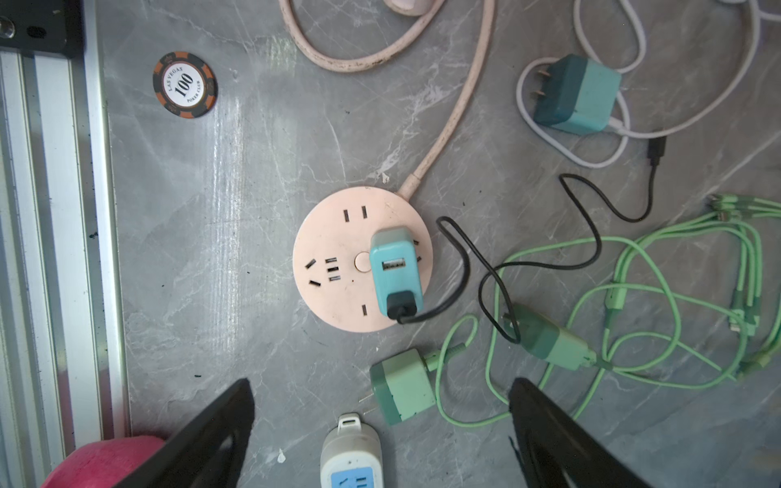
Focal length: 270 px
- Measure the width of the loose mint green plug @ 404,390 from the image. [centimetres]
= 4.5
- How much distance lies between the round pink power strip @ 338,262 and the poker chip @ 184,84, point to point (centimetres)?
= 15.5
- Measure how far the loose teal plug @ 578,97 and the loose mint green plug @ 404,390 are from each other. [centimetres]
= 24.1
